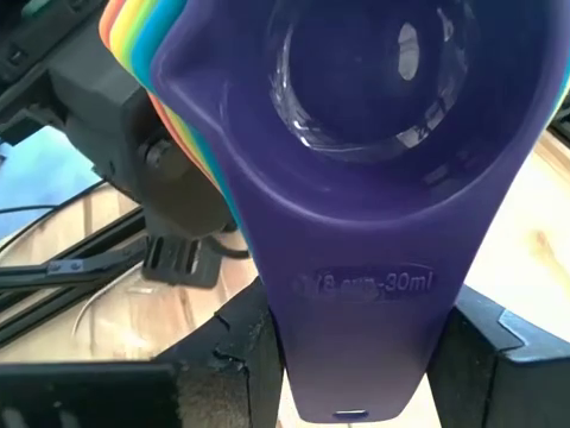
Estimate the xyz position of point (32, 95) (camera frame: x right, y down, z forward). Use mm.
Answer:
(-93, -44, 149)

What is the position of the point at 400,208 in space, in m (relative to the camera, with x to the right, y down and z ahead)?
(0.020, -0.001, 0.064)

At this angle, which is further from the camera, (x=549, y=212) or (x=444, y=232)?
(x=549, y=212)

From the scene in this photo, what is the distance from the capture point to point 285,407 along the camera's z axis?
0.332 m

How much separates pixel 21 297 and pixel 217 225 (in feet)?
1.543

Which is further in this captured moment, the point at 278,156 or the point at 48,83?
the point at 48,83

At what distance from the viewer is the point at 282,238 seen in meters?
0.068

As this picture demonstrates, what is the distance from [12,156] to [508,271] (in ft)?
8.873

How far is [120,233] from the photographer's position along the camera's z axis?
501 mm

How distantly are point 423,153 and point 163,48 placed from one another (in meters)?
0.045

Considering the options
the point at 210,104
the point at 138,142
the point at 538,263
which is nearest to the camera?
the point at 210,104

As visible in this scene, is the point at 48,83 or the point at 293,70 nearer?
the point at 293,70

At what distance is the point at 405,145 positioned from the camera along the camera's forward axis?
6.9cm

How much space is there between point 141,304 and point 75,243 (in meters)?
0.147

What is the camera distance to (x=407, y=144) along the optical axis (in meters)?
0.069

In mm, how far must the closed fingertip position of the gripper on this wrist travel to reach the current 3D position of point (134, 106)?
87

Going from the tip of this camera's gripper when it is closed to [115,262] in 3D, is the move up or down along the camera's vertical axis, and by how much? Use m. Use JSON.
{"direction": "down", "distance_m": 0.038}

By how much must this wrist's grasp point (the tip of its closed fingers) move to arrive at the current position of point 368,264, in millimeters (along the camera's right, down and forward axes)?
(-3, -10, -38)

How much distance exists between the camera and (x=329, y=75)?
0.064 metres

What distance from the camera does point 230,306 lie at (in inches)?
3.05

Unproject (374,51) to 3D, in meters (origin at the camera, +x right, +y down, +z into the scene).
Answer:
(0.015, -0.026, 0.061)

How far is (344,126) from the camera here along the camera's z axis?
0.069 m

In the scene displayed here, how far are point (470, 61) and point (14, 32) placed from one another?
0.525 feet

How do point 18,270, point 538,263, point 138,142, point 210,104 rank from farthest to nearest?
point 18,270, point 538,263, point 138,142, point 210,104

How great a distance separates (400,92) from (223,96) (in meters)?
0.030

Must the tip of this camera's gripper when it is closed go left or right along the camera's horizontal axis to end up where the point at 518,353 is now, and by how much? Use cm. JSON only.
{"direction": "right", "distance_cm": 1.8}

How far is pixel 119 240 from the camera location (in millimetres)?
506
